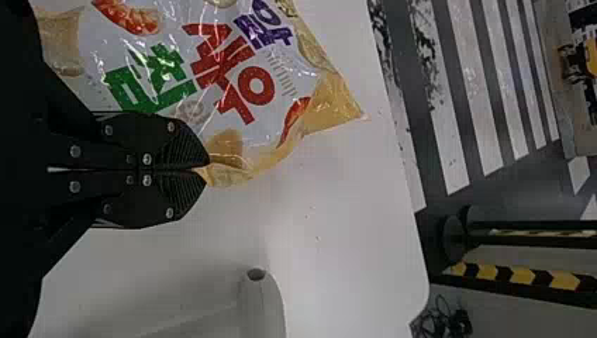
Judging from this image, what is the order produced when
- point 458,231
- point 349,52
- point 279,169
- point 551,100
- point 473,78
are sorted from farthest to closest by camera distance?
point 551,100
point 473,78
point 458,231
point 349,52
point 279,169

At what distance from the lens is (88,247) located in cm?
22.0

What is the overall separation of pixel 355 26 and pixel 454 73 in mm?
2435

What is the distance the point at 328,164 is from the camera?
0.393m

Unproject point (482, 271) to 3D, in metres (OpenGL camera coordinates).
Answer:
(1.140, -0.660, -1.934)

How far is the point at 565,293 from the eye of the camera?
40.30 inches

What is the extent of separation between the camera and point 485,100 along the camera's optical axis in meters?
2.915

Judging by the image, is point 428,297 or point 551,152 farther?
point 551,152

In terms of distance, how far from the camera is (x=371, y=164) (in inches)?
17.68

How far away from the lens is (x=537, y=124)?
4.044 m

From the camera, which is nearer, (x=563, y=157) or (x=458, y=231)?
(x=458, y=231)

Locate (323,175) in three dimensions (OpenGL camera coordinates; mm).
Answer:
(25, -10, -384)

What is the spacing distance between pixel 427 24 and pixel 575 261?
1.859m

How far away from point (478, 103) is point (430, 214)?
1.418m

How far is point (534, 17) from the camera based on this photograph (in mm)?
4750

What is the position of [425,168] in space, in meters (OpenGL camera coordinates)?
(0.817, -0.004, -2.035)

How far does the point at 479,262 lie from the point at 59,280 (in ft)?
7.616

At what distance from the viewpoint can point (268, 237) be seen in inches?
12.58

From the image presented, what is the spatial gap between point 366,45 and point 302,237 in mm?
319

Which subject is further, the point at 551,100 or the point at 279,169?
the point at 551,100

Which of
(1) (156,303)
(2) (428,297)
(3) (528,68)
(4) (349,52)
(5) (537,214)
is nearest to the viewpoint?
(1) (156,303)

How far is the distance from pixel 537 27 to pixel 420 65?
13.417 feet

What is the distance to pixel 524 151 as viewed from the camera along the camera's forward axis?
352.6 cm
